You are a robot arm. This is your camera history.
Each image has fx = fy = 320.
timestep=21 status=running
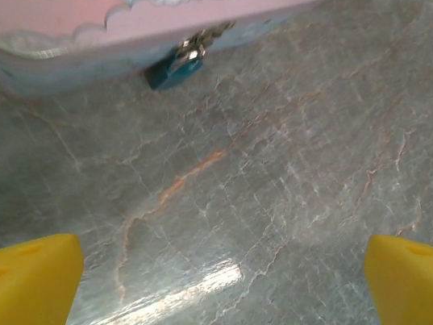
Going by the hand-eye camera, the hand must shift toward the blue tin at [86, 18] up.
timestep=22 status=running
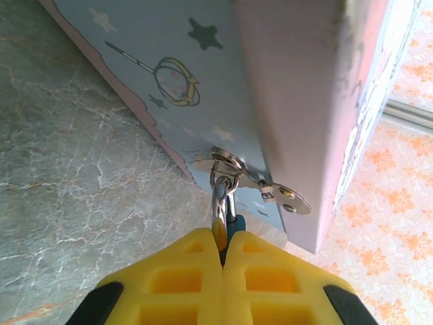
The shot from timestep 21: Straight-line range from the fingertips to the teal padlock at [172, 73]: 0.106 meters.
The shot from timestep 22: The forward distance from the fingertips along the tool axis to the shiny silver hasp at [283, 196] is 0.011 meters.
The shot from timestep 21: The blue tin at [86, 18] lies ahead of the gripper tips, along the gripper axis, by 0.040 meters.
